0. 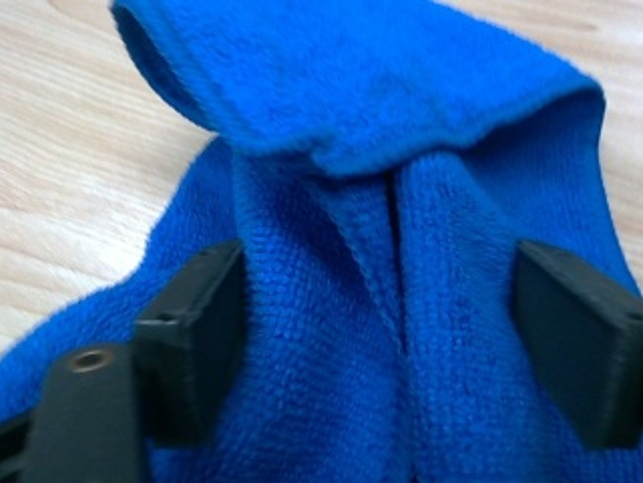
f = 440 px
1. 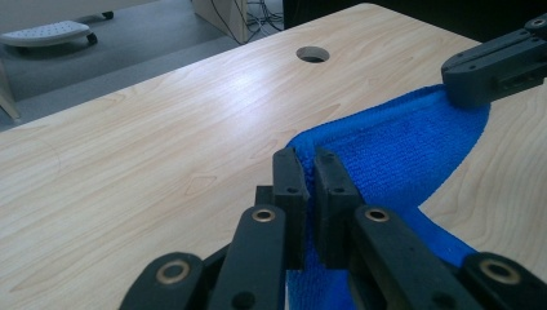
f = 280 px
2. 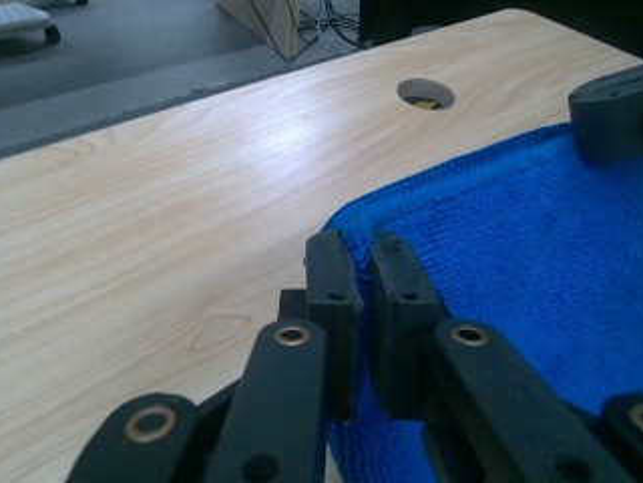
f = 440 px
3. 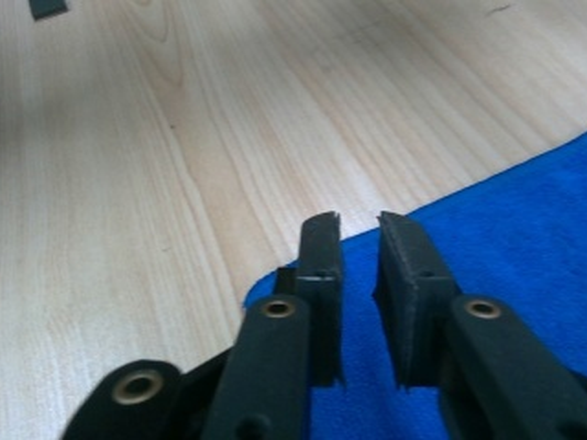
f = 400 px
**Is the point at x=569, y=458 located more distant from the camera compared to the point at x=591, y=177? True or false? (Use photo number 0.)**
false

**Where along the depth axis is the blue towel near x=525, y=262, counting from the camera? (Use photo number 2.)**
0.135 meters, roughly.

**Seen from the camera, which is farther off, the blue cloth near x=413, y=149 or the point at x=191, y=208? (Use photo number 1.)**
The point at x=191, y=208 is the farther one.

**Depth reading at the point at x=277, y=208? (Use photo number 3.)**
Depth: 0.164 meters.

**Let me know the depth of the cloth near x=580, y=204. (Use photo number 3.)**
0.142 meters.

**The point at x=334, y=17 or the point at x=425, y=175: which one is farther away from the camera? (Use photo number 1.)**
The point at x=334, y=17 is deeper.

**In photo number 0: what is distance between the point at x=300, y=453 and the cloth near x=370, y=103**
approx 0.072 meters

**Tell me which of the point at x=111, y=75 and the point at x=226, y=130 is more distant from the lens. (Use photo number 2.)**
Farther: the point at x=111, y=75

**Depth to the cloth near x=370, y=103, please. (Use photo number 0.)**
Depth: 0.094 meters.

